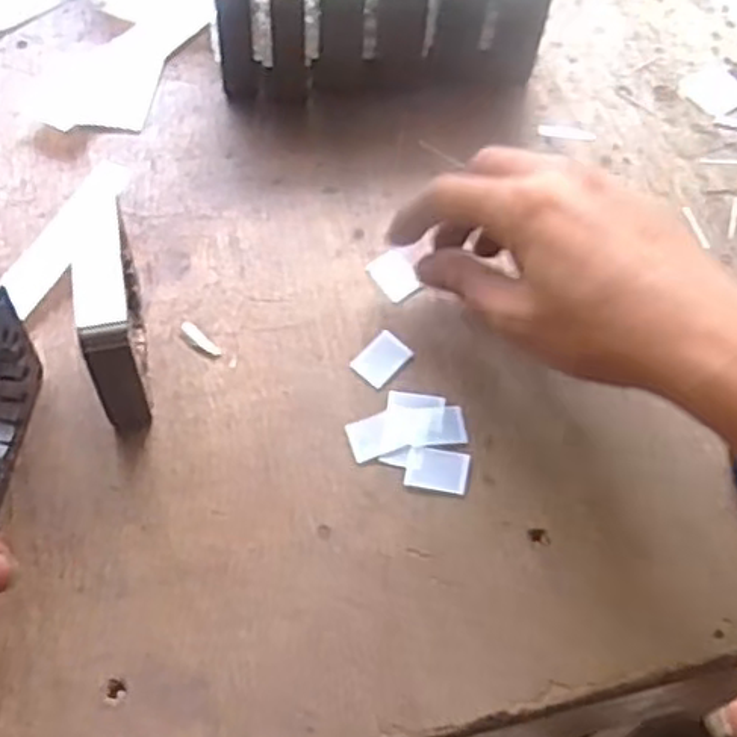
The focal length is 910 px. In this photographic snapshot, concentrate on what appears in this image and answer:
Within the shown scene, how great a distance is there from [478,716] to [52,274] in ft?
0.88

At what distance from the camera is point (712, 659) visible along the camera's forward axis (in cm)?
36.3

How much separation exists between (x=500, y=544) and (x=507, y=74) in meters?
0.26

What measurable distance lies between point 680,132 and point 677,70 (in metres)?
0.05

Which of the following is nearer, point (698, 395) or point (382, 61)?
point (698, 395)

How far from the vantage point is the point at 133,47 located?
1.690ft

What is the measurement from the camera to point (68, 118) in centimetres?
47.9

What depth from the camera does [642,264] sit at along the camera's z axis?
0.33 m

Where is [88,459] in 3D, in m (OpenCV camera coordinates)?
(-0.120, 0.039, 0.392)

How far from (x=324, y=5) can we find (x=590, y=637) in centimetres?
32.3

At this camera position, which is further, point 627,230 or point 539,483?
point 539,483

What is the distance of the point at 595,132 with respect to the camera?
50.1cm

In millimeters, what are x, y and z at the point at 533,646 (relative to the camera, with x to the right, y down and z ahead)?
(63, 107, 363)

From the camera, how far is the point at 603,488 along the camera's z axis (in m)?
0.40

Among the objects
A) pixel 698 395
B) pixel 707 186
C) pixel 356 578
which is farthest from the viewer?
pixel 707 186

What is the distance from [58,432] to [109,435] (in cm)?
2.3

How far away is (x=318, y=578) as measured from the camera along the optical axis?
37.0 cm

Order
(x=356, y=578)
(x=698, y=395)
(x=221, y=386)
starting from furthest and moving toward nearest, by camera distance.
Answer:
1. (x=221, y=386)
2. (x=356, y=578)
3. (x=698, y=395)

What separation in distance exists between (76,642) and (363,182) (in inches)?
10.29

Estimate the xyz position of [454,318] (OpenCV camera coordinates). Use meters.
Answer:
(0.041, -0.024, 0.435)

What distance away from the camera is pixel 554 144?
0.50m

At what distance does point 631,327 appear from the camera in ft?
1.06
